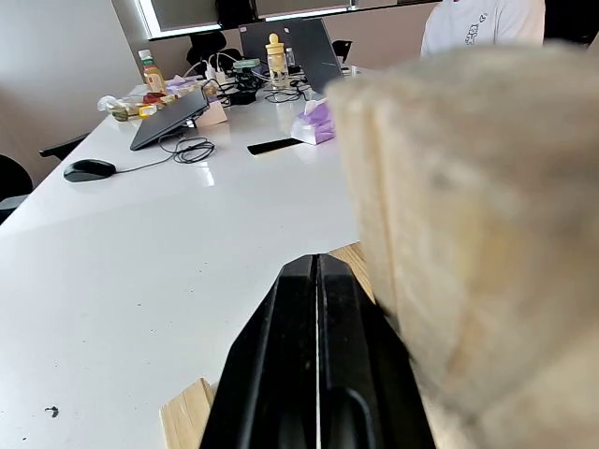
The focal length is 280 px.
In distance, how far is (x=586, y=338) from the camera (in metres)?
0.073

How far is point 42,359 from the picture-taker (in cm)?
27.1

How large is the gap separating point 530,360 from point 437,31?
1.438 meters

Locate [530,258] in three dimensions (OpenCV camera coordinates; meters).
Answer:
(0.067, 0.005, 0.087)

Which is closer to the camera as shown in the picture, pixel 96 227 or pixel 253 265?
pixel 253 265

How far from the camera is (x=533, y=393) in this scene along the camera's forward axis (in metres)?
0.066

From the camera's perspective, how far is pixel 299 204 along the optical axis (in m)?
0.448

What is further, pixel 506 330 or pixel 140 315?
pixel 140 315

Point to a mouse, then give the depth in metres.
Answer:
(89, 169), 0.609 metres

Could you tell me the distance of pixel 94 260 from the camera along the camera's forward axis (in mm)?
386

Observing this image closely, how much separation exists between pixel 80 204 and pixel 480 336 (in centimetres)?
65.7

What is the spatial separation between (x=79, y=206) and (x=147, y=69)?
795 mm

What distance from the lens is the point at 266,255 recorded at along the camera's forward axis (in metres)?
0.358

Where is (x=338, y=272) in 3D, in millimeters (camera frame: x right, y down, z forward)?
(8, 9, 83)

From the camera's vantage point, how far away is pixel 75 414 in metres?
0.228

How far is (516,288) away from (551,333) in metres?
0.014

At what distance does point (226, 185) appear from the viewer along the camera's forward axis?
0.527 metres

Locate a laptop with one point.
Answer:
[173,117]
